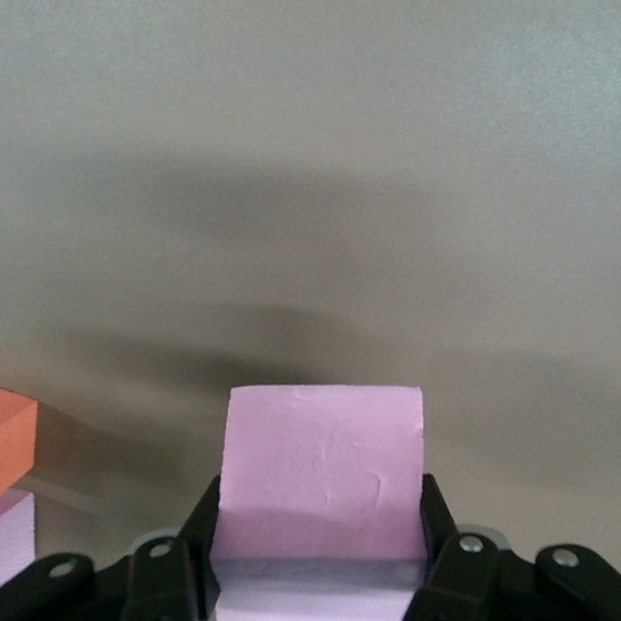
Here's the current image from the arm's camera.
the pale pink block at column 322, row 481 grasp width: 5.4 cm.
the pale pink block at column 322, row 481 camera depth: 13.5 cm.
